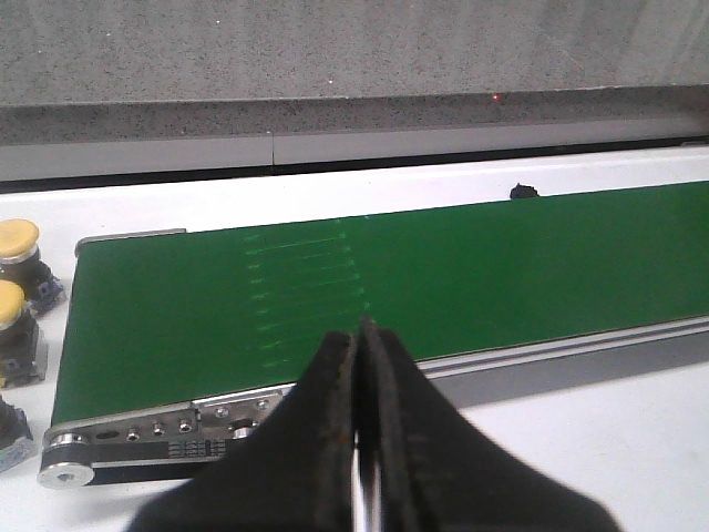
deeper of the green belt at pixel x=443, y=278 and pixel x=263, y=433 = green belt at pixel x=443, y=278
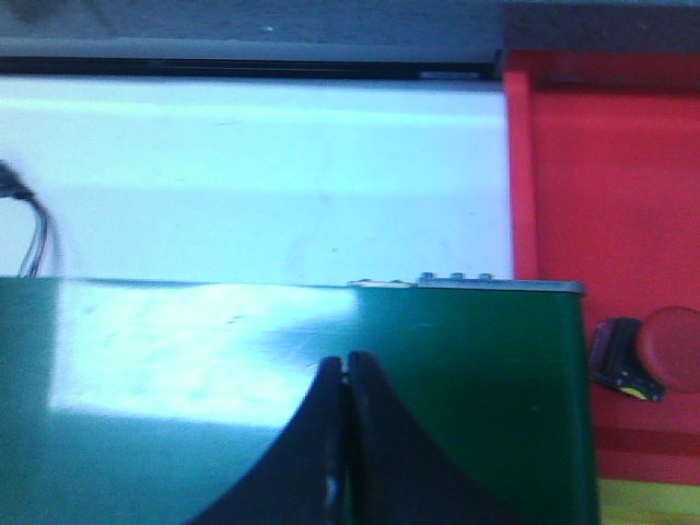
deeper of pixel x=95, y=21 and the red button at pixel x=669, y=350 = pixel x=95, y=21
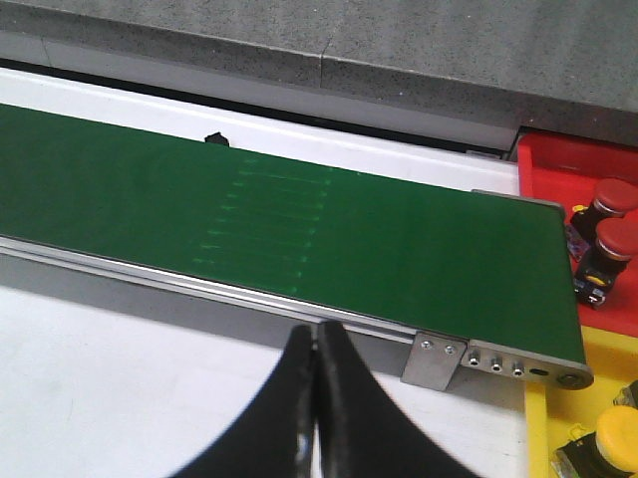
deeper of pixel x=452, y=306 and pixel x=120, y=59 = pixel x=120, y=59
